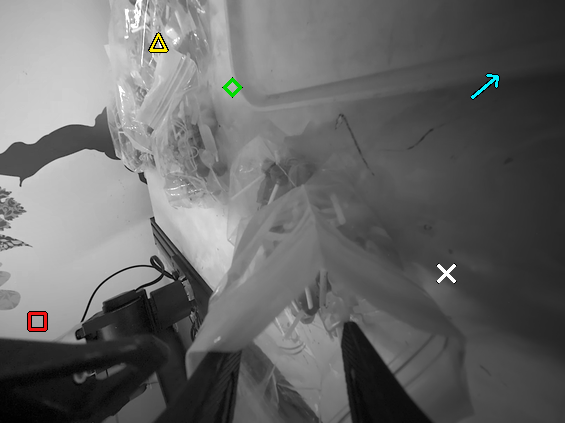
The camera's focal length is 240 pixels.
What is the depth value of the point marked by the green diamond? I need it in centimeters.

19.9

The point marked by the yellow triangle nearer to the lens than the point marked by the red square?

Yes.

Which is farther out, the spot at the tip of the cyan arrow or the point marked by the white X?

point marked by the white X

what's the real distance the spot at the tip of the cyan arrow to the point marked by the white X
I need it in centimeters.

7.2

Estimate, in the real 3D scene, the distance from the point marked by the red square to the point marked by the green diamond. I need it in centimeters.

72.9

